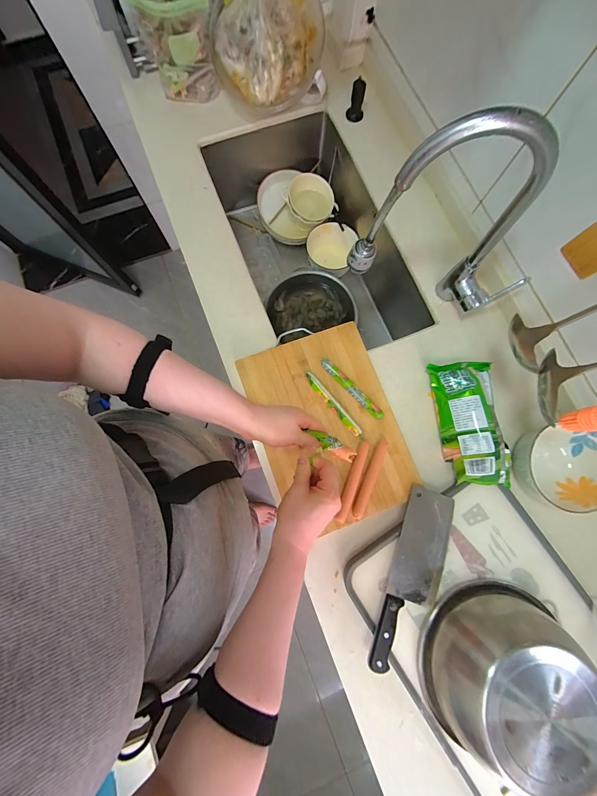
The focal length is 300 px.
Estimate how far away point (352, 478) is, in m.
0.541
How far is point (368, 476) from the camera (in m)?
0.539
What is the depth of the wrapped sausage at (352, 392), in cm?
57.2
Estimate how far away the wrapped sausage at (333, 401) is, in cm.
56.6
